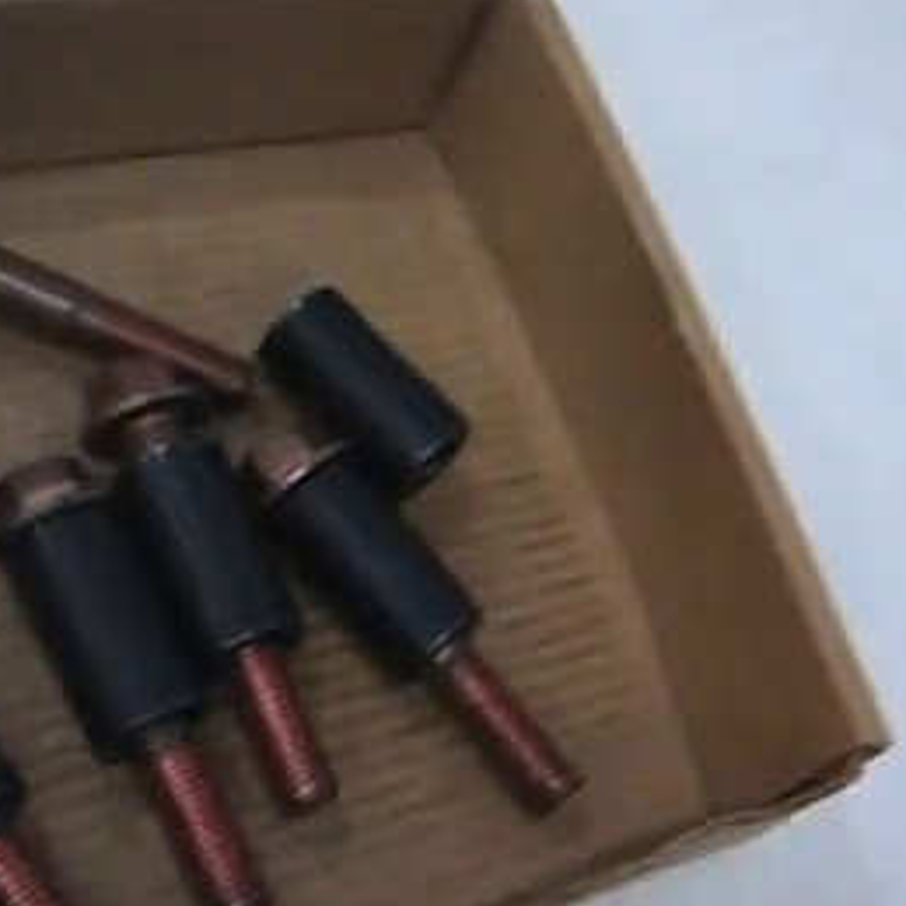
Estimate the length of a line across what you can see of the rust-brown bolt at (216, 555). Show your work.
Real size ≈ 7.0 cm
Endpoints: (112, 362), (331, 769)
Size in the image = sqrt((331 - 112)^2 + (769 - 362)^2) = 462 px
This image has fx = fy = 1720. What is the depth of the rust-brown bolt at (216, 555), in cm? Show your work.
Depth = focal length * real size / size in the image = 1720 * 7.0 / 462 = 26.1 cm
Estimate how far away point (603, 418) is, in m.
0.30
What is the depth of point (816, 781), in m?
0.27
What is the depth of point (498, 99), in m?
0.30
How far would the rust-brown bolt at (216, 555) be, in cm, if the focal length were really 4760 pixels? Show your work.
Depth = focal length * real size / size in the image = 4760 * 7.0 / 462 = 72.1 cm
